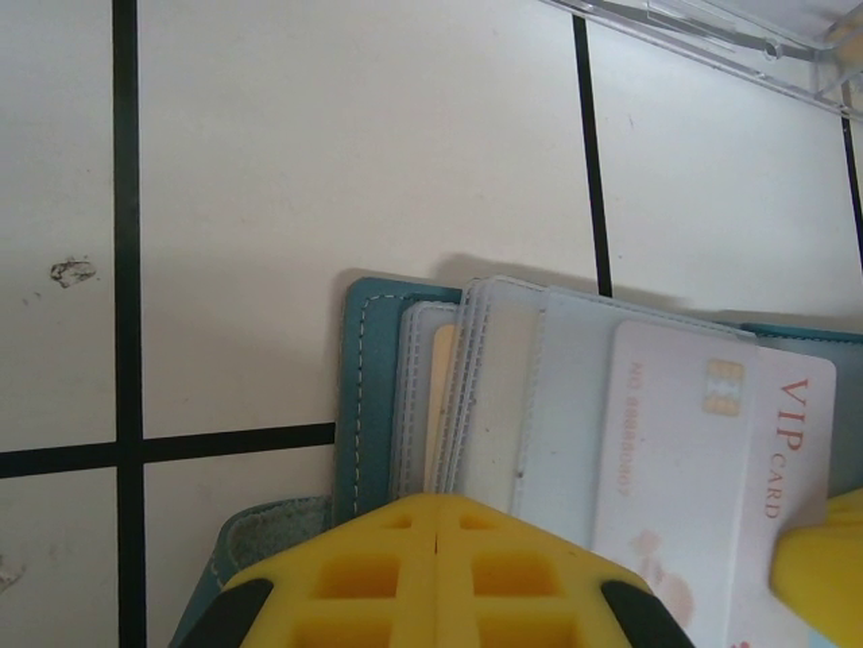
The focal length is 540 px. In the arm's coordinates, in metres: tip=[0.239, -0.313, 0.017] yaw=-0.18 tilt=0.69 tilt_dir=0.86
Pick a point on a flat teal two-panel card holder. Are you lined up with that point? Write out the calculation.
Flat teal two-panel card holder: pixel (364, 392)
Spot straight below the gripper: (414, 509)
Error right in the image ≈ -0.011 m
Error up in the image ≈ 0.022 m
Image right, in the arm's axes = (cos(yaw), sin(yaw)) = (cos(-0.18), sin(-0.18)) = (0.984, -0.179)
Image up, in the arm's axes = (-sin(yaw), cos(yaw)) = (0.179, 0.984)
Move = error right · image right + error up · image up = -0.011 · (0.984, -0.179) + 0.022 · (0.179, 0.984) = (-0.007, 0.024) m
Goal = tip + move = (0.239, -0.313) + (-0.007, 0.024) = (0.232, -0.289) m
Length of the move = √((-0.007)² + 0.024²) = 0.025 m
Lined up (within 0.02 m)? 0.025 ≥ 0.02, so no
